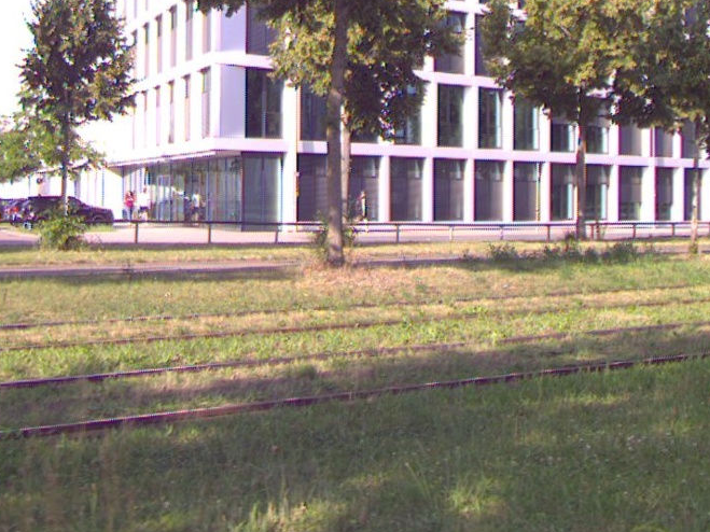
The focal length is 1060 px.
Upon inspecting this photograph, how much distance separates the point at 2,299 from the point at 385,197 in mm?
38277

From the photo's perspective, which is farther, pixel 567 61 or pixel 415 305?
pixel 567 61

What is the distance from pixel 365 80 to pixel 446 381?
26.2 m

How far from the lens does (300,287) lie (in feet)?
48.4

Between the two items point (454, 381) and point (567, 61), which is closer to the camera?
point (454, 381)

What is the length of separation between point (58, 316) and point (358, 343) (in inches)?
134

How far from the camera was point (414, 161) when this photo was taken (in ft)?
167

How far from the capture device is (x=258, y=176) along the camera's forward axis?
45194 millimetres

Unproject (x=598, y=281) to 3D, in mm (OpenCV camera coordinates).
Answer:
(3542, 190, 16693)

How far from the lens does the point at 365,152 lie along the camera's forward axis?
4892cm

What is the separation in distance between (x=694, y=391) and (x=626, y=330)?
339 cm

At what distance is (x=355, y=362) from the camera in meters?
8.72

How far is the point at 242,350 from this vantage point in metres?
9.17

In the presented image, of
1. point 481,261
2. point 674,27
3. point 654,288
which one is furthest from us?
point 674,27

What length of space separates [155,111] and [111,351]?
43099 mm

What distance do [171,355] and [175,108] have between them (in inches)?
1592

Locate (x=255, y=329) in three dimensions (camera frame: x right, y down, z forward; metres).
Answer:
(-0.99, 0.59, 10.50)

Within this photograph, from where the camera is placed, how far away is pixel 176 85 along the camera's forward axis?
47.8 metres

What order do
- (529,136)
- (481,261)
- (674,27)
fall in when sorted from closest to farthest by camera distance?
(481,261) < (674,27) < (529,136)

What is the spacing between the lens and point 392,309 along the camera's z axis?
11882 millimetres

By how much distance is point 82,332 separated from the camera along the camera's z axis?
9.87 metres

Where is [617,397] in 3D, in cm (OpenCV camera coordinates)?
(176, 85, 778)

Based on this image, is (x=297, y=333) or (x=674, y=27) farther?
(x=674, y=27)
